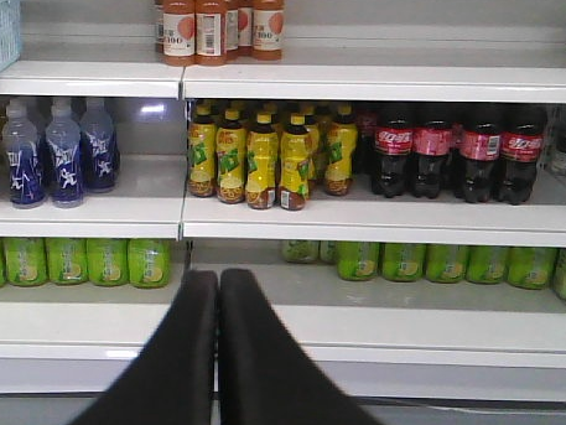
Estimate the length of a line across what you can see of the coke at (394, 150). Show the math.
True span ≈ 7.3 cm
Edge pixels: (376, 149), (410, 151)
Span in pixels = √((410 − 376)² + (151 − 149)²) = 34 px
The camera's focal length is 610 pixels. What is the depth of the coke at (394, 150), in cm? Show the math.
Depth = focal length × true span / span in pixels = 610 × 7.3 / 34 = 131.0 cm
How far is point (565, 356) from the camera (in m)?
1.276
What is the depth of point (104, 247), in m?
1.434
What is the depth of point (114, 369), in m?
1.317
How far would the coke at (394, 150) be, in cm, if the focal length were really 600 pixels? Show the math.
Depth = focal length × true span / span in pixels = 600 × 7.3 / 34 = 128.8 cm
